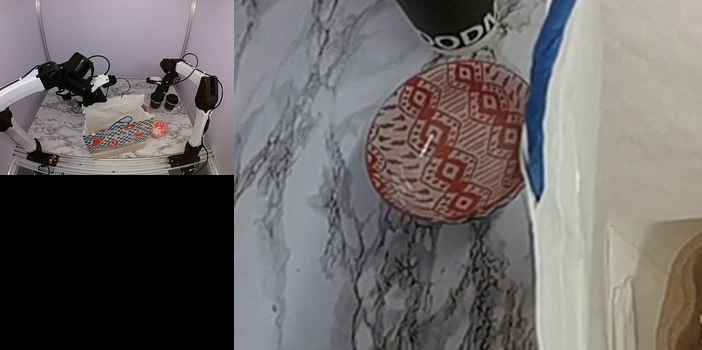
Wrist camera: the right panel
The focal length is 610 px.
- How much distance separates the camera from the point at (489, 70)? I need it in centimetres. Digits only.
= 40.4
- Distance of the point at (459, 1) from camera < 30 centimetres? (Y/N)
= N
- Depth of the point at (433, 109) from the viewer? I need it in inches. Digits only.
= 17.0
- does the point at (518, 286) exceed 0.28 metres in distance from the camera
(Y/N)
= Y
